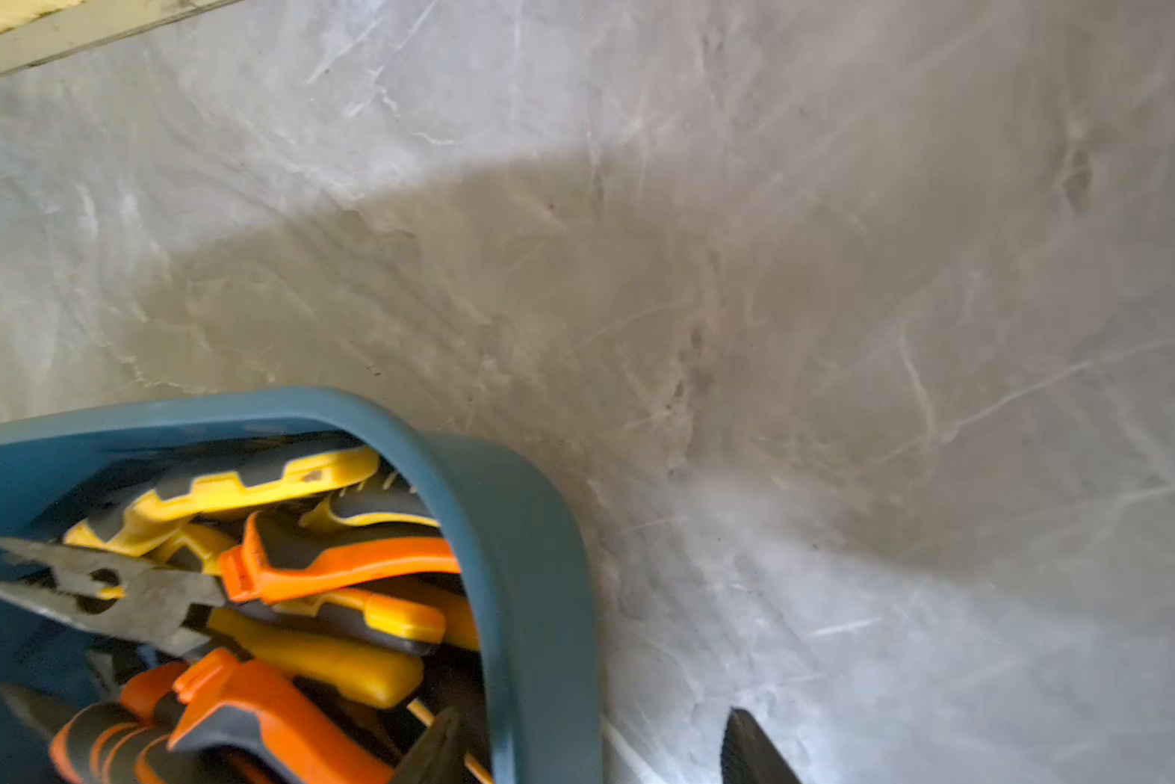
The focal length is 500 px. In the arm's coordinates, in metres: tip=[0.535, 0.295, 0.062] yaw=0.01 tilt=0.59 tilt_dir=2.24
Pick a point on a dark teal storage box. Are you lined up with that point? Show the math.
Dark teal storage box: pixel (12, 477)
Spot straight below the gripper: (584, 738)
Offset right in the image: about -0.179 m
Offset up in the image: about 0.041 m
Image right, in the arm's axes = (cos(yaw), sin(yaw)) = (cos(0.01), sin(0.01)) = (1.000, 0.010)
Image up, in the arm's axes = (-sin(yaw), cos(yaw)) = (-0.010, 1.000)
Move = offset right * image right + offset up * image up = -0.179 * (1.000, 0.010) + 0.041 * (-0.010, 1.000) = (-0.179, 0.039) m
Goal = tip + move = (0.535, 0.295) + (-0.179, 0.039) = (0.356, 0.334) m
Distance to move = sqrt((-0.179)^2 + 0.039^2) = 0.183 m
Lined up (within 0.02 m)? 0.183 >= 0.02, so no
